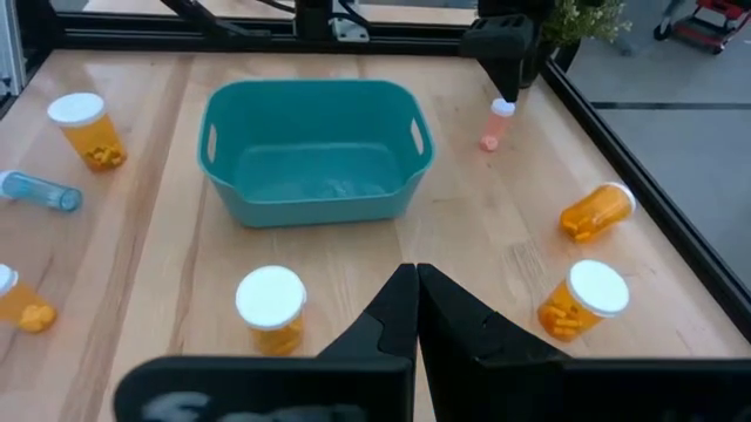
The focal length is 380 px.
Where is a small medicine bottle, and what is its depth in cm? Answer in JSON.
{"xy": [272, 294], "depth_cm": 25.3}
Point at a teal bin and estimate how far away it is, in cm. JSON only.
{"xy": [317, 145], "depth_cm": 44.2}
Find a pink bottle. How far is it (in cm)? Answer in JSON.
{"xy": [501, 109], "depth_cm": 43.0}
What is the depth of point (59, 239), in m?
0.33
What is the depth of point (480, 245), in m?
0.38
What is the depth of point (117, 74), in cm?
49.7
